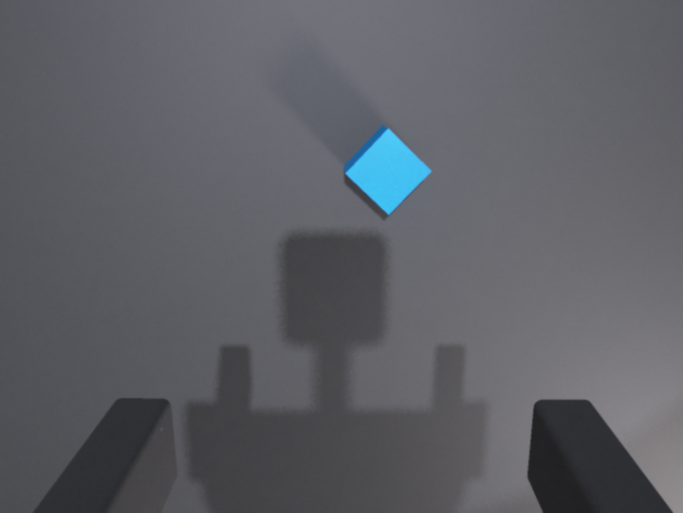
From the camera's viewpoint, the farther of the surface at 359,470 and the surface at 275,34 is the surface at 359,470.
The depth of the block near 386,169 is 21.6 centimetres.
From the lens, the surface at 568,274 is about 25.1 centimetres away.
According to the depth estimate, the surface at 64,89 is 22.7 centimetres from the camera.
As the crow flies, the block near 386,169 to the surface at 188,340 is 11.2 centimetres.
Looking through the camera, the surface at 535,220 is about 24.5 centimetres away.
